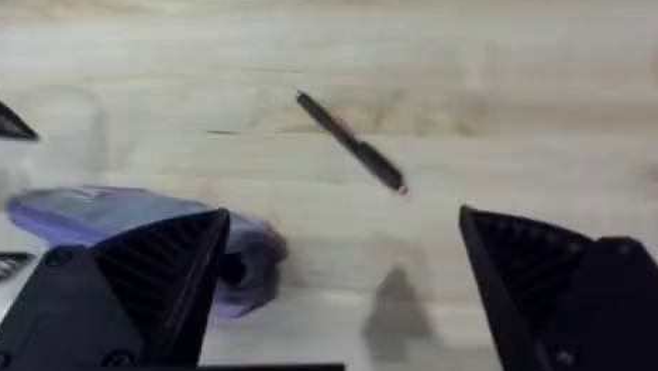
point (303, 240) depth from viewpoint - 0.432 meters.
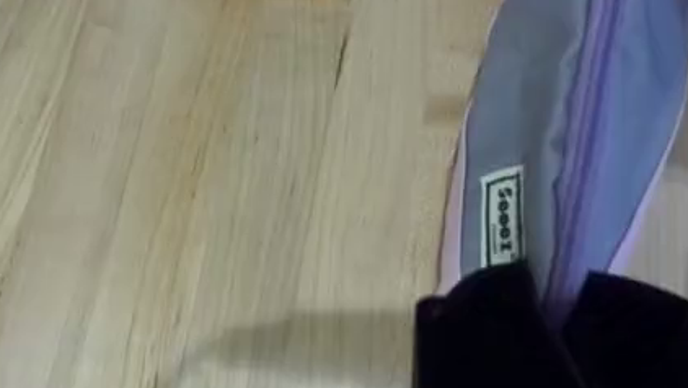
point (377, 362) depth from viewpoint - 0.254 meters.
